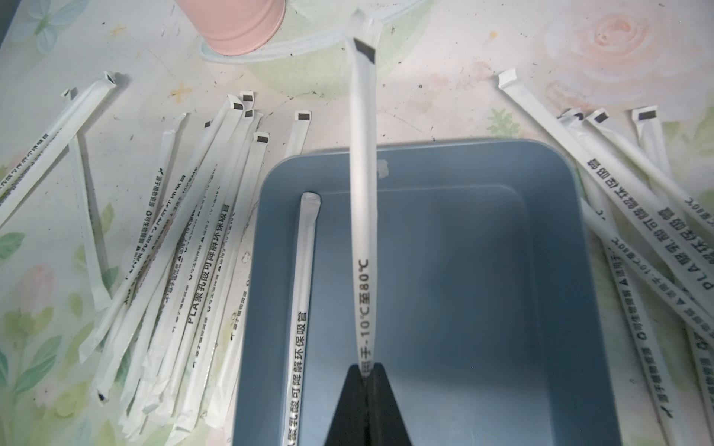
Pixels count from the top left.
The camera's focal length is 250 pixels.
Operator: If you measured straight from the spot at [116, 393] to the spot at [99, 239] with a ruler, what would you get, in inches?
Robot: 5.0
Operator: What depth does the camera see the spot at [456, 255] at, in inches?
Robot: 7.0
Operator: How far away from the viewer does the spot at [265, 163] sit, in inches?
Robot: 8.7
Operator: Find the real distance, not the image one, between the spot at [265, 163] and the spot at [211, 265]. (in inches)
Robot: 3.6
